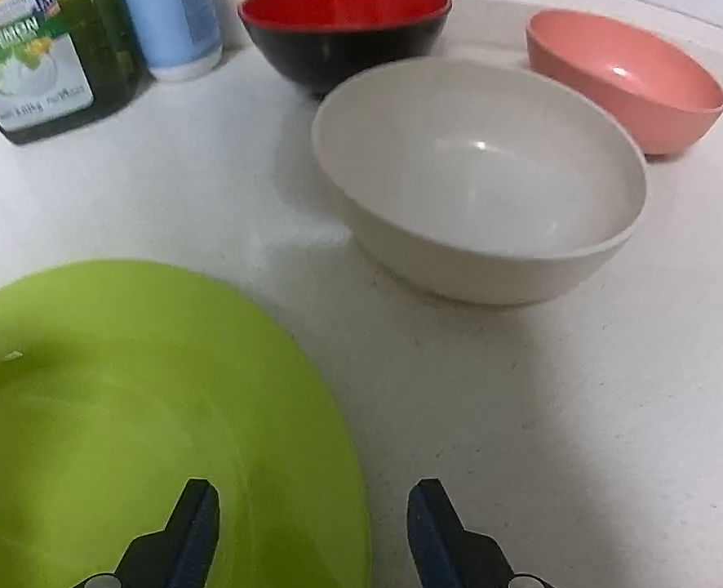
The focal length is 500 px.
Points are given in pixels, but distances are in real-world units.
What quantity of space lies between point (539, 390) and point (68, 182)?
0.845 ft

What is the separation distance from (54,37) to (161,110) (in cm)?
8.6

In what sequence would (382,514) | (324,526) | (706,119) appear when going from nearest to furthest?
1. (324,526)
2. (382,514)
3. (706,119)

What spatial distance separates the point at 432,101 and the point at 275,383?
0.457 ft

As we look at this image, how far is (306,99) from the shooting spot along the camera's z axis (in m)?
0.280

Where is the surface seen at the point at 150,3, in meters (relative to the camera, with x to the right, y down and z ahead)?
(-0.124, -0.186, 0.256)

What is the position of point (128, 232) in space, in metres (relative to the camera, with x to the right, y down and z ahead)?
(-0.106, -0.031, 0.213)

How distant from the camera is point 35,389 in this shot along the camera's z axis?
0.154 metres

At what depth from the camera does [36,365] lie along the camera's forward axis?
157 millimetres

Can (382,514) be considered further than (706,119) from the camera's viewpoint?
No

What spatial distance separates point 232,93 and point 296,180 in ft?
0.351

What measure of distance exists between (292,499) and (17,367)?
12.0 centimetres

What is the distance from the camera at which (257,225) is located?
0.212 meters

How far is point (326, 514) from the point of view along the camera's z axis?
11.7cm

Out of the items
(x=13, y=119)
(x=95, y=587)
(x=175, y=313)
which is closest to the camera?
(x=95, y=587)

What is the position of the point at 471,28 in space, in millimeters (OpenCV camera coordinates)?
(81, -192, 320)

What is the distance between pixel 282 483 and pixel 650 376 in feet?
0.449

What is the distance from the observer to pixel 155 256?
0.663 feet

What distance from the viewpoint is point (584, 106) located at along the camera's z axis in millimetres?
188

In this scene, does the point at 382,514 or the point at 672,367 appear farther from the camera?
the point at 672,367

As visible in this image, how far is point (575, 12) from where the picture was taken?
264mm

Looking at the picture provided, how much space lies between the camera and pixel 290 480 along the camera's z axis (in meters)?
0.124

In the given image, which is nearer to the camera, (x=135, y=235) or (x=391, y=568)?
(x=391, y=568)
